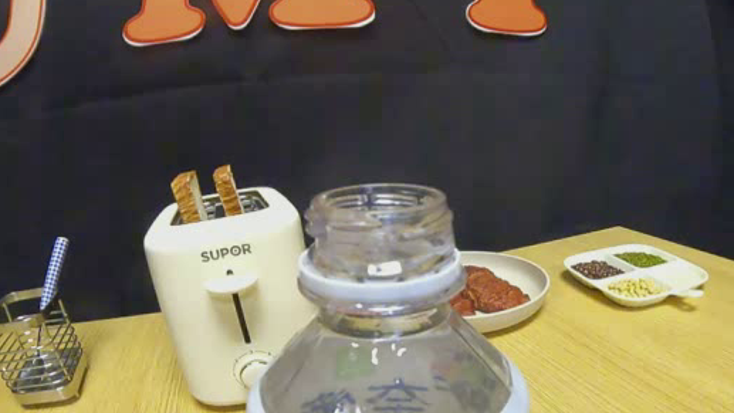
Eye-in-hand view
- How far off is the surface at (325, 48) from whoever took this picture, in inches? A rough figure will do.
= 23
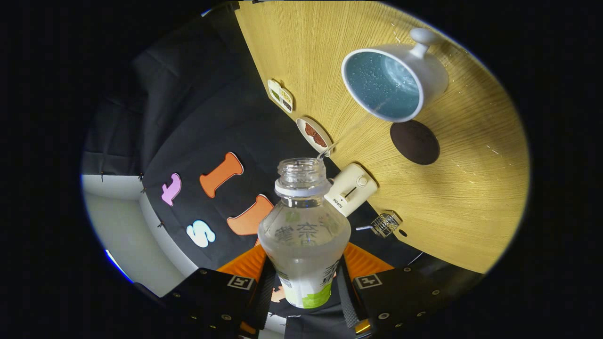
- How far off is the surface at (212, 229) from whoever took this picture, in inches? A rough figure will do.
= 29
